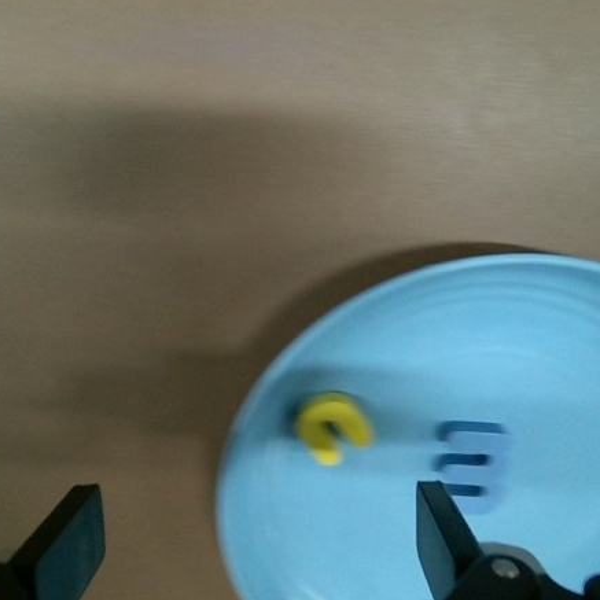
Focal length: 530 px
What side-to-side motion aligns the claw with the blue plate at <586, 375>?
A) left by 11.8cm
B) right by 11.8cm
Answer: B
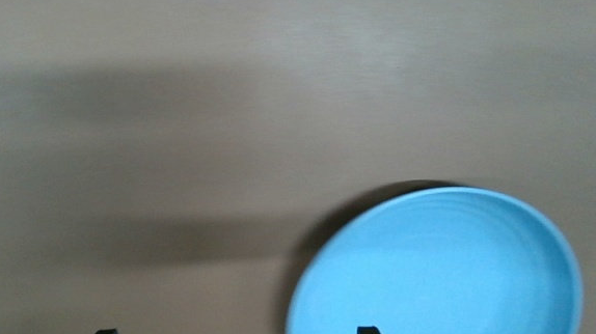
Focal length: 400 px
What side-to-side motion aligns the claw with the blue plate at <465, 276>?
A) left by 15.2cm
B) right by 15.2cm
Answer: B
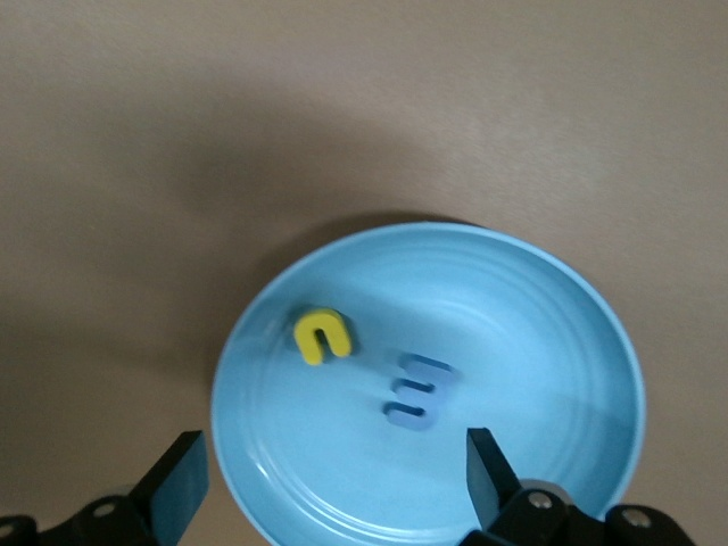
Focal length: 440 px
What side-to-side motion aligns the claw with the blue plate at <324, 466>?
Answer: left by 1.0cm
